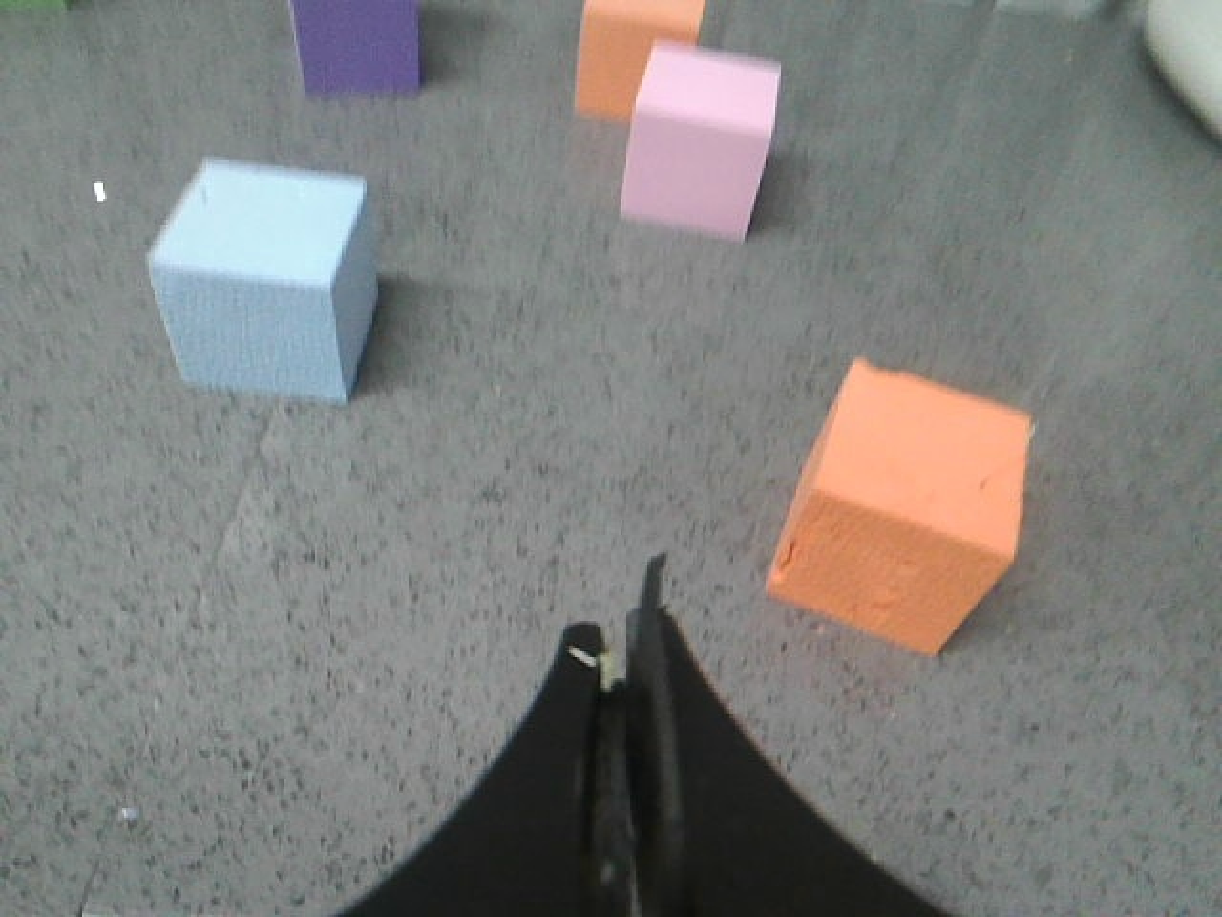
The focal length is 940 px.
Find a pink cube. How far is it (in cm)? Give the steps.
Location: (707, 104)
Opposite edges: (682, 225), (717, 53)
Span in pixels = √((717 − 682)² + (225 − 53)²) = 176 px
Real span ≈ 8.1 cm
Distance = focal length × real span / span in pixels = 940 × 8.1 / 176 = 43.3 cm
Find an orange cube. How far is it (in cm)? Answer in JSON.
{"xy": [902, 526], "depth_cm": 27.3}
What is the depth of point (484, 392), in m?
0.367
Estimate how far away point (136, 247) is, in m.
0.398
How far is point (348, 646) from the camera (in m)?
0.291
